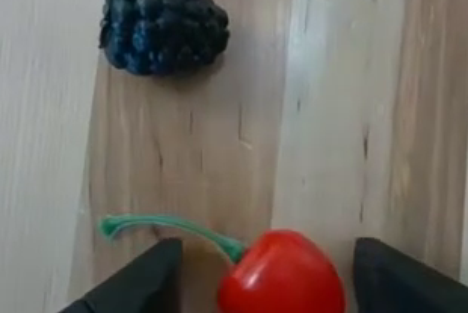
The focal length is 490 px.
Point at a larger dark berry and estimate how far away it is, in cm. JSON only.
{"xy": [163, 37], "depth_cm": 9.8}
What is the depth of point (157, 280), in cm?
8.2
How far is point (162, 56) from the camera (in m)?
0.100
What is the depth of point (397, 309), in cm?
8.4
